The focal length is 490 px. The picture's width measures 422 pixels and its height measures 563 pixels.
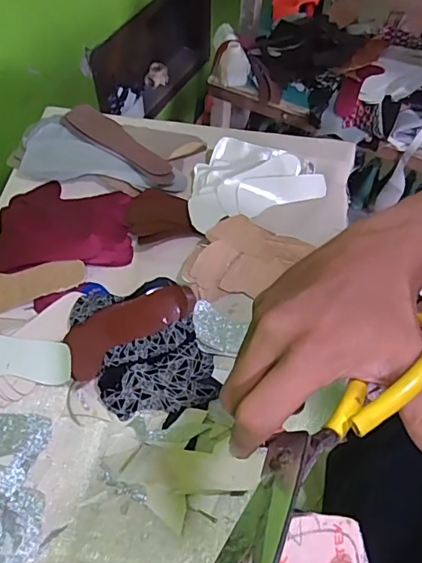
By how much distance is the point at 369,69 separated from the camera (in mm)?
1126

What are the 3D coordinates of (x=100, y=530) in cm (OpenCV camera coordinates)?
(-13.4, 30.1, 60.0)

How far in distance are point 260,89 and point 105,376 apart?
2.743ft

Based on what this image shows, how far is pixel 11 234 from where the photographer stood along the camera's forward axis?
2.543 feet

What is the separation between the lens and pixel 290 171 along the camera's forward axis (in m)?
0.868

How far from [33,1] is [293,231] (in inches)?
38.23

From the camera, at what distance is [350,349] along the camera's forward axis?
243 millimetres

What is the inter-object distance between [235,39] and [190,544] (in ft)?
3.475

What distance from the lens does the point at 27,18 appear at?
50.56 inches

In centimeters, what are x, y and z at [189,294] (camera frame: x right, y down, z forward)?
(-3.1, 1.8, 70.7)

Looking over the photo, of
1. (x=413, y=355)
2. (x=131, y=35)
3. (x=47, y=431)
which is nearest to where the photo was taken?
(x=413, y=355)

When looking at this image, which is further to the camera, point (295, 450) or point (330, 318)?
point (330, 318)

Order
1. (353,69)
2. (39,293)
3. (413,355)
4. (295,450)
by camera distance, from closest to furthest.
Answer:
(295,450) → (413,355) → (39,293) → (353,69)

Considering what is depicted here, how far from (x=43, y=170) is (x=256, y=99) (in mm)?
588

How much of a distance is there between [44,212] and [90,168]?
0.390 feet

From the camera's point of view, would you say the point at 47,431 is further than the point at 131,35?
No

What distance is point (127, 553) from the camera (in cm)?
58.7

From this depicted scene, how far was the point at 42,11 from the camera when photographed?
1.294 m

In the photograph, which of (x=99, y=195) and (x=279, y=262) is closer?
(x=279, y=262)

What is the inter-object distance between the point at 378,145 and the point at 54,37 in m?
0.920

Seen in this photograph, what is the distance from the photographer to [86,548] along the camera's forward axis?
588mm

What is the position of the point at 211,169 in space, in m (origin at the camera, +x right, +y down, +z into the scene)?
(0.002, -0.203, 0.875)

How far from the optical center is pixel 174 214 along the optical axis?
0.835 metres
